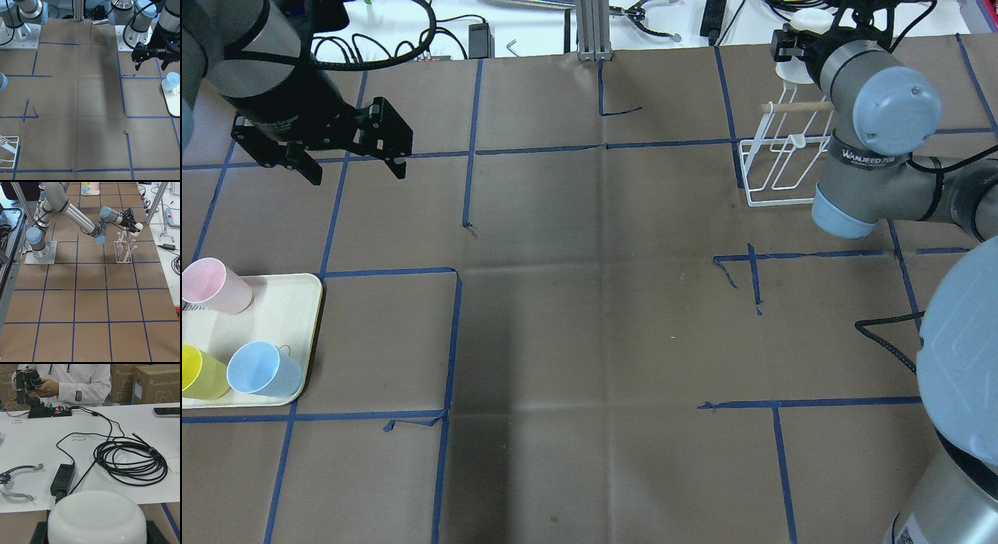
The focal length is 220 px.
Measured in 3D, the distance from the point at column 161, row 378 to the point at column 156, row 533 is 100.8 inches.
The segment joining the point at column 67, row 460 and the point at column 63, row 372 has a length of 28.6 inches.
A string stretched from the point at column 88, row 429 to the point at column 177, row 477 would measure 15.3 inches.
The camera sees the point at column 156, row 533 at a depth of 5.3 inches.
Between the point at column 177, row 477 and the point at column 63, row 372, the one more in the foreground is the point at column 177, row 477.
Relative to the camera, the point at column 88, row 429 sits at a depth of 35.0 inches.
